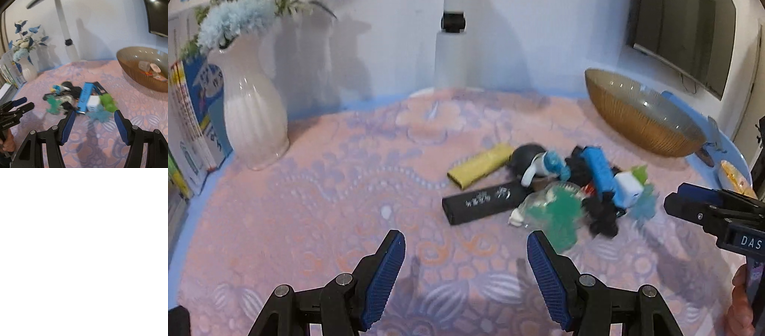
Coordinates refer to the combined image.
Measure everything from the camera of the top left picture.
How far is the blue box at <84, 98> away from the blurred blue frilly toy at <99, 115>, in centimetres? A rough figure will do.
6 cm
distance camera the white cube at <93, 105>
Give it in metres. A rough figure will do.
0.16 m
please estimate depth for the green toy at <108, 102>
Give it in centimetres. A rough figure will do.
16 cm
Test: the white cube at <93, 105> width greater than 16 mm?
Yep
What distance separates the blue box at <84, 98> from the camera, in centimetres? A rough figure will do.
19 cm
